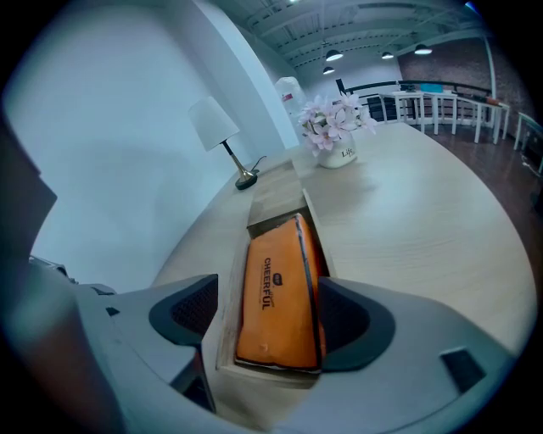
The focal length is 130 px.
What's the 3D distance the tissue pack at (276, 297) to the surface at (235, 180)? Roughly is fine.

27 inches

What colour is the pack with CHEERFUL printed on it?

Orange

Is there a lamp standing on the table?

Yes, a lamp is standing on the table near the wall.

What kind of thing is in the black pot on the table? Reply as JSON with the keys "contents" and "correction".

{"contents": "pale pink flowers", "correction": "The pot is white, not black."}

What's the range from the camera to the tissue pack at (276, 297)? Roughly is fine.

4 inches

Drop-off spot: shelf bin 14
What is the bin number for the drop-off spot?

Bin 14

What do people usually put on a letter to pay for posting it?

A postage stamp

